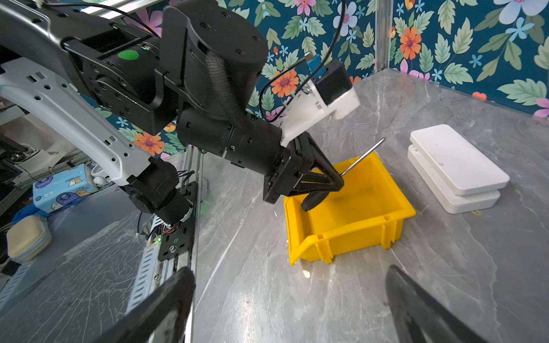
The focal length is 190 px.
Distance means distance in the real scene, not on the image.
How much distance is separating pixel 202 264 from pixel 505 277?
1.485 ft

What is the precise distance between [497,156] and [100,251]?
876 millimetres

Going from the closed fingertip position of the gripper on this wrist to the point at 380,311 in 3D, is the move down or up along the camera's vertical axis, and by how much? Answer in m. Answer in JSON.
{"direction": "down", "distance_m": 0.126}

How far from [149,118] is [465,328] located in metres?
0.235

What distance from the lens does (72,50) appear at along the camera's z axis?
16.4 cm

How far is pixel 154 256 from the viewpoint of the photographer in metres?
0.414

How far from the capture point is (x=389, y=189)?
0.276 metres

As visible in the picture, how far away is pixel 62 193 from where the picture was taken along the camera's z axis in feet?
2.150

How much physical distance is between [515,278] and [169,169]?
563 millimetres

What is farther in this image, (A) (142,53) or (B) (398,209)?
(B) (398,209)

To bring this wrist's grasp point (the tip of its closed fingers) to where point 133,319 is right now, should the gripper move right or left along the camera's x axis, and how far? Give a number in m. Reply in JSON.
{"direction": "left", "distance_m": 0.047}

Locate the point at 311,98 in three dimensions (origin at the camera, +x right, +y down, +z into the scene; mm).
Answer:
(26, -63, 195)

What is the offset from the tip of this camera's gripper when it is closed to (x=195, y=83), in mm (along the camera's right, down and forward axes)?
(-70, -110, 55)

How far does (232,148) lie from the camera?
0.201 m

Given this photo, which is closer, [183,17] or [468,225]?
[183,17]

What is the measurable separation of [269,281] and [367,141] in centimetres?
36.3

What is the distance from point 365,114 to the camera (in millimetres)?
555

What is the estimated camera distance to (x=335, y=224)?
1.121ft

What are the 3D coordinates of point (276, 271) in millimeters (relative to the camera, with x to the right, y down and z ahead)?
(-17, 167, 320)

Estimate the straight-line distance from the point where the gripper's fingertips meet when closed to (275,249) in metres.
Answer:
0.271

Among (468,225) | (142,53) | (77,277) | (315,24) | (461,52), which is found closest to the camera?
(142,53)

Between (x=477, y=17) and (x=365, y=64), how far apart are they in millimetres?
346

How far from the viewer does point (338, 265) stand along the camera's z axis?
30.0cm

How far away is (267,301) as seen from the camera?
294 millimetres

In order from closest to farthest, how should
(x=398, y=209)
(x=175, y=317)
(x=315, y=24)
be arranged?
(x=175, y=317), (x=398, y=209), (x=315, y=24)

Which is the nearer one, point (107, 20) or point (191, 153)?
point (107, 20)

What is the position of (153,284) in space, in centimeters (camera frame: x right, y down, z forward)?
(-25.6, 21.4, 36.8)
